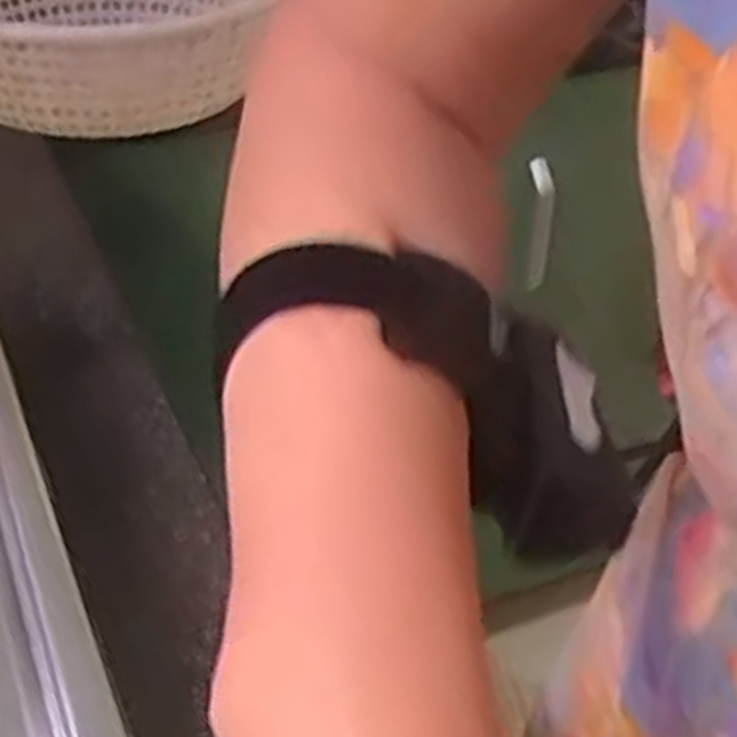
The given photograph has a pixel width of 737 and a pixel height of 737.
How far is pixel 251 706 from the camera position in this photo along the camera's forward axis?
245 mm

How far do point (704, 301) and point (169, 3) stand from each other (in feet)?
2.530

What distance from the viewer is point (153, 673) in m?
0.438

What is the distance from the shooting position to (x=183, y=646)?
1.473 feet

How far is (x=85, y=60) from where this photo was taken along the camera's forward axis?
0.695 meters

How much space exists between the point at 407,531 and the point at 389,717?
3.8cm

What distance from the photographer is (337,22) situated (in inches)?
12.13

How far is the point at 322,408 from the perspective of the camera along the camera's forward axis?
268 millimetres

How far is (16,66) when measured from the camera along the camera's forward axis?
0.696 meters

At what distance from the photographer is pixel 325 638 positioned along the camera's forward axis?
0.237 meters

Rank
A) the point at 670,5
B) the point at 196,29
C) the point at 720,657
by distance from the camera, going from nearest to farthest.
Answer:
the point at 670,5 < the point at 720,657 < the point at 196,29

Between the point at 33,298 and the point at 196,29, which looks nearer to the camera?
the point at 33,298

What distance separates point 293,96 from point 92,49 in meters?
0.415

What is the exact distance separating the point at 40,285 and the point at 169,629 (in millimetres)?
251

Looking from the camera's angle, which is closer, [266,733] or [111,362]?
[266,733]

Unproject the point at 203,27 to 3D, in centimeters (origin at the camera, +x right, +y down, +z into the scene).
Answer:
(-10.2, -21.2, 71.2)

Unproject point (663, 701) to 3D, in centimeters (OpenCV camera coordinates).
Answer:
(9.2, 10.4, 38.1)

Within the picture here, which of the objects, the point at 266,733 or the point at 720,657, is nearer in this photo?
the point at 266,733

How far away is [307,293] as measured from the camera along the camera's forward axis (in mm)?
288

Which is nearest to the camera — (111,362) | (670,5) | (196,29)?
(670,5)

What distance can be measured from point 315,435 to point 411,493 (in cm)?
2.8

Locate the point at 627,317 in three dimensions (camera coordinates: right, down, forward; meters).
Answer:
(0.265, -0.053, 1.212)

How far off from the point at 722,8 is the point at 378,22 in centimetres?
10.8
